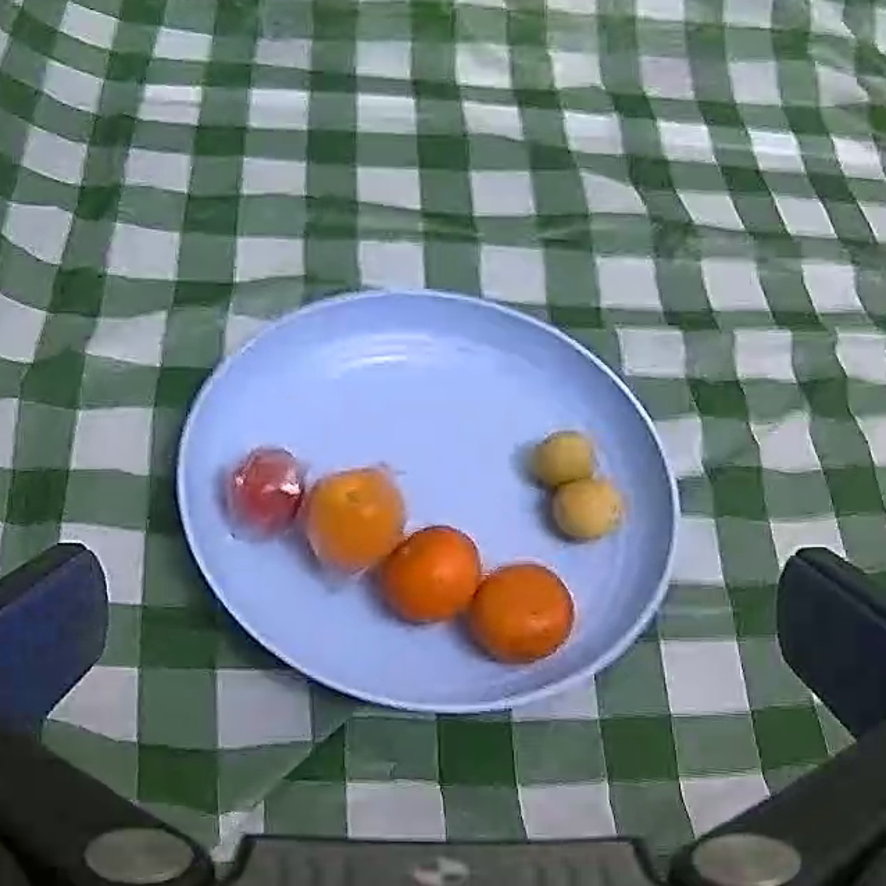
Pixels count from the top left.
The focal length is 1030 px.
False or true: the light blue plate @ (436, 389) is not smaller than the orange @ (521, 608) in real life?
true
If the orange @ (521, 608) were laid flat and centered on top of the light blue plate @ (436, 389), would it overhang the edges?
no
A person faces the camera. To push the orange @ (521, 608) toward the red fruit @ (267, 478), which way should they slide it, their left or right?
right
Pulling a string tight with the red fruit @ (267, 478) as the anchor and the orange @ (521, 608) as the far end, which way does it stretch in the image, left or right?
right
